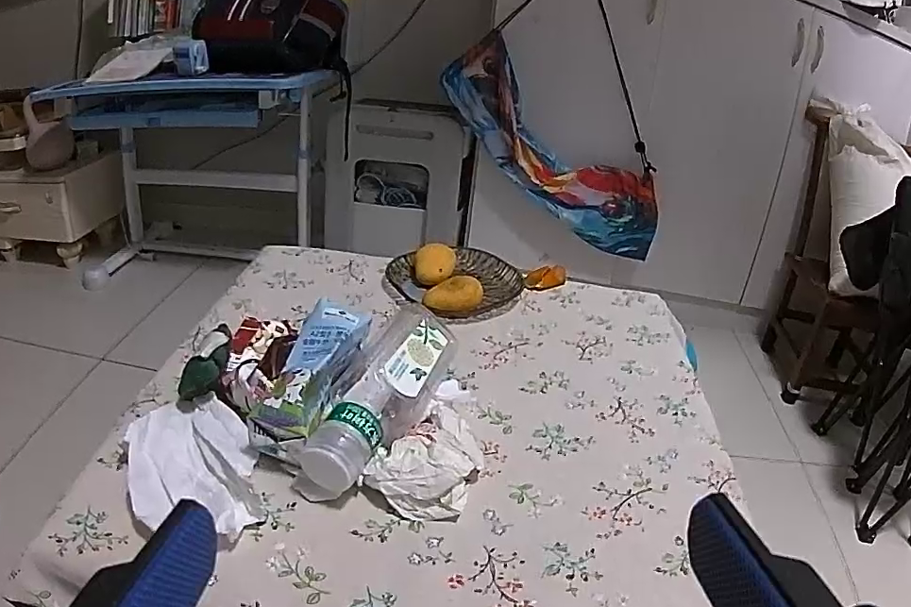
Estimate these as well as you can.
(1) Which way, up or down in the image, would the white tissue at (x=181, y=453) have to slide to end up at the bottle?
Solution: up
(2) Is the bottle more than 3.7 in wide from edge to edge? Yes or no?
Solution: no
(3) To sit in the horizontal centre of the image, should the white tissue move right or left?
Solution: right
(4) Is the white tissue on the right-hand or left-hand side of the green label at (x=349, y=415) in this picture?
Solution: left
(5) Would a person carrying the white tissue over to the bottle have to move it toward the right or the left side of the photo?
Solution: right
